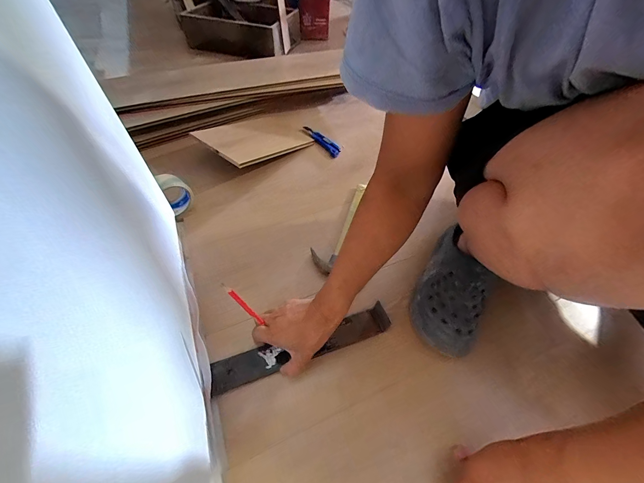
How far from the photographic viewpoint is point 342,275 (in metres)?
0.428

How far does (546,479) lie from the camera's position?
287 millimetres

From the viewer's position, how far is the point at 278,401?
0.440 m

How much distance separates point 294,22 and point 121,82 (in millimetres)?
691

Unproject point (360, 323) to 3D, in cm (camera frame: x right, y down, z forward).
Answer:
(7.0, 15.1, 51.7)

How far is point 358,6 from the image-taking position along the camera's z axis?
22.6 cm

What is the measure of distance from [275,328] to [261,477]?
0.639ft

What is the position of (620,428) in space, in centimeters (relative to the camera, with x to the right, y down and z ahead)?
(26.5, 16.6, 24.9)

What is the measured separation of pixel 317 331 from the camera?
0.428 m

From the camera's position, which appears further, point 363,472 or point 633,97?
point 363,472

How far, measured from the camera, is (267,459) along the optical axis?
39.7 centimetres

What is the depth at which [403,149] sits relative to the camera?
0.342 metres

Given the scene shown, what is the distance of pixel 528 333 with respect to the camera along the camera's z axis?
20.24 inches

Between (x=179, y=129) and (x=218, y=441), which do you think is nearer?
(x=218, y=441)

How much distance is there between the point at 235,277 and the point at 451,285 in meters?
0.413

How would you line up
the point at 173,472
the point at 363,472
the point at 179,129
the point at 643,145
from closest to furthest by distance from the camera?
the point at 643,145 < the point at 363,472 < the point at 173,472 < the point at 179,129

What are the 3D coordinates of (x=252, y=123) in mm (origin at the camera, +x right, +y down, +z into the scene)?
(-209, -356, 841)

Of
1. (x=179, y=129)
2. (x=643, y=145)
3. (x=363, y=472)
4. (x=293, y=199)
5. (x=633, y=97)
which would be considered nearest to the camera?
(x=643, y=145)

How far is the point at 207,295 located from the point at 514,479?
520mm

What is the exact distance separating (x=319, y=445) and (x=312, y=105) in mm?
922

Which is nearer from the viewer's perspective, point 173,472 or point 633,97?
point 633,97

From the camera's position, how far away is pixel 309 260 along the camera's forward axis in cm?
60.2

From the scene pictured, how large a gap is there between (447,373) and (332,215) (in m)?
0.397
